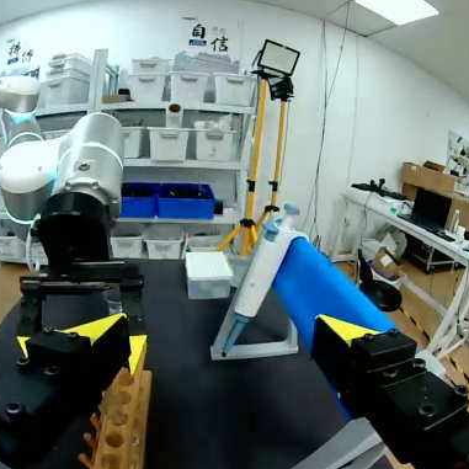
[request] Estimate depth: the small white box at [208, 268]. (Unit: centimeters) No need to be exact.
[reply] 62
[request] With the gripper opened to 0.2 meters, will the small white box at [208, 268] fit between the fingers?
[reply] yes
